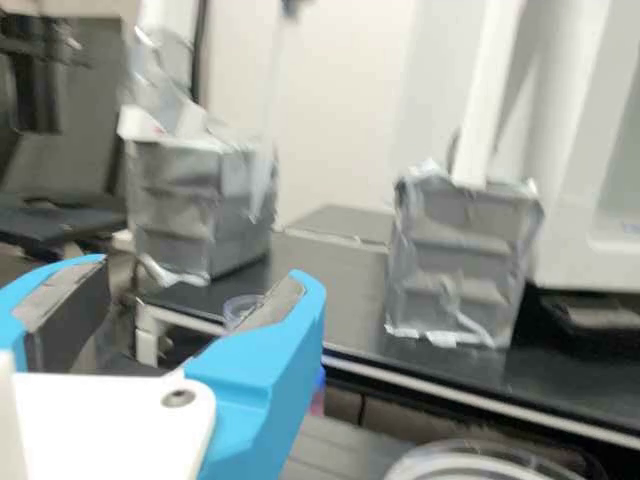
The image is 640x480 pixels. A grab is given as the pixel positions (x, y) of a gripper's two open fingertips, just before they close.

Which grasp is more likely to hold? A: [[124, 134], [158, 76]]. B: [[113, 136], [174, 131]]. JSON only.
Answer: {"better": "B", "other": "slips"}

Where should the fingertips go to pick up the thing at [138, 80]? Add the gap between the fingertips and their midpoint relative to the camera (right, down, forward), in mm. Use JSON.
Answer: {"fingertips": [[116, 111], [169, 99]], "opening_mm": 56, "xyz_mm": [-149, -111, 361]}

